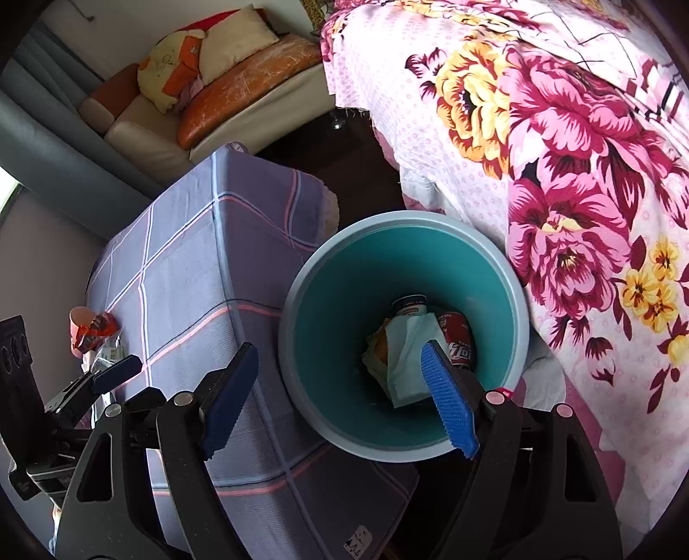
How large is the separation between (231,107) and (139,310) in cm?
79.8

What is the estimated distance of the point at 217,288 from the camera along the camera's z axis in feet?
0.783

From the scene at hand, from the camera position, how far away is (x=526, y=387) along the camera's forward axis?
25.8 centimetres

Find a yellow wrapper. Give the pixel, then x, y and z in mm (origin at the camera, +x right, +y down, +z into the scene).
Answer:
[378,345], at (56, 100, 382)

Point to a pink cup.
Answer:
[80, 321]

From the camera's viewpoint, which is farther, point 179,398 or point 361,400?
point 361,400

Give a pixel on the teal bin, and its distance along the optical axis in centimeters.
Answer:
[302,276], 27.6 centimeters

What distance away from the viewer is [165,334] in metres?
0.252

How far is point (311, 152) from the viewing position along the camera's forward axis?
1.074 m

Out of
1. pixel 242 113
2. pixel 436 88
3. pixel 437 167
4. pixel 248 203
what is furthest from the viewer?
pixel 242 113

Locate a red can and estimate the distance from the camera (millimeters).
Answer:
[459,340], 353 millimeters

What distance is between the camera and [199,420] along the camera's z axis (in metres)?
0.065

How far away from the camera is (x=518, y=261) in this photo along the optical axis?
7.38 inches

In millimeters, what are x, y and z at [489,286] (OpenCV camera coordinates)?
(150, 8, 236)

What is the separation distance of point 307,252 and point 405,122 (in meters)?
0.272

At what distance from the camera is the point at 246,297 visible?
24.9cm

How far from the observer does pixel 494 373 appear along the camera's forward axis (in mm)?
221

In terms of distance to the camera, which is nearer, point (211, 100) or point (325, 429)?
point (325, 429)

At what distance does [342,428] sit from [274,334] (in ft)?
0.378

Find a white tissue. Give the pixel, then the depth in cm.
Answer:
[409,358], 34.0 cm

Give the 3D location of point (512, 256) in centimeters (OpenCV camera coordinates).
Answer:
(14.8, -1.9, 19.2)

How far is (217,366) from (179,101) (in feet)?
4.312
